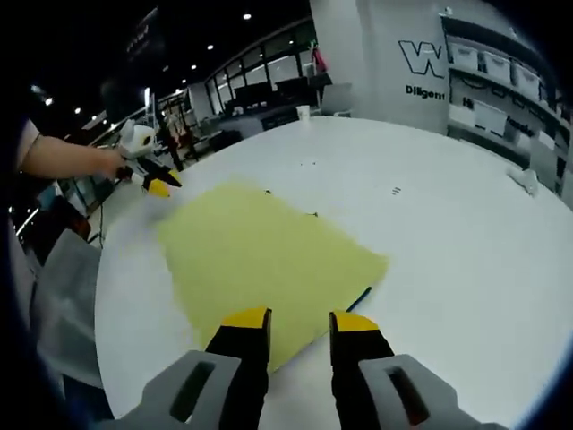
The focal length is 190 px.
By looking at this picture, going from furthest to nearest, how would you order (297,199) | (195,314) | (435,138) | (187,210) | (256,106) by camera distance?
(256,106)
(435,138)
(187,210)
(297,199)
(195,314)

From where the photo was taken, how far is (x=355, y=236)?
0.238 metres

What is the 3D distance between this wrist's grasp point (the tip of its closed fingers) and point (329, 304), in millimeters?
52

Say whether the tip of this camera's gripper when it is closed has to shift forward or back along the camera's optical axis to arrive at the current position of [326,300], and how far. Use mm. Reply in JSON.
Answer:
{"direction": "forward", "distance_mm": 46}

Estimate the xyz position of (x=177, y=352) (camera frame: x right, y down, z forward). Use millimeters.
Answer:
(-133, 142, 143)

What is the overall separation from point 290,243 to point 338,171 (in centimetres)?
21.6

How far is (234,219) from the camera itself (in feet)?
0.992

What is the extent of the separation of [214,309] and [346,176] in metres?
0.321

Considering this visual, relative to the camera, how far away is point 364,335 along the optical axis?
0.074 meters

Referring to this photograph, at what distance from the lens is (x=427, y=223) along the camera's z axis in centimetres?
22.9

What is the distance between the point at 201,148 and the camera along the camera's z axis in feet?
12.449

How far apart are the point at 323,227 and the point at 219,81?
22.717 feet

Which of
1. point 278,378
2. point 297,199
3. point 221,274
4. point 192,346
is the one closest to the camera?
point 278,378

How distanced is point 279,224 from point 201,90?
726.9 cm

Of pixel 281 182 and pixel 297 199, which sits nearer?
pixel 297 199

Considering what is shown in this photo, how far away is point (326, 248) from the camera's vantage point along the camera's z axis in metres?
0.225

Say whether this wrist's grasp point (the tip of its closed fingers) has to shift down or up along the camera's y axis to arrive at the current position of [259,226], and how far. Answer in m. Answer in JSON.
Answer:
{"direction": "up", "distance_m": 0.053}

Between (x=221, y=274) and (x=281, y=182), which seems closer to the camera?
(x=221, y=274)

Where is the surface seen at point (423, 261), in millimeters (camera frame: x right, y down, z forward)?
(150, 43, 186)

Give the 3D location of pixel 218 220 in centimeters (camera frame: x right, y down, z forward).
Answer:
(-13.8, -0.6, 30.9)

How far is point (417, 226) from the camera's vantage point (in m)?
0.229

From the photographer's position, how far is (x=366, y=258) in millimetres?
203

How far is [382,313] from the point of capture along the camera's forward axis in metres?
0.155

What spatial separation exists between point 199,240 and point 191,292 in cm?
9.9

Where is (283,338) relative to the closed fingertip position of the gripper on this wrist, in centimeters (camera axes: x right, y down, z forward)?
(-2.4, 4.9, 2.5)

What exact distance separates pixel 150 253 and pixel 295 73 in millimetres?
4139
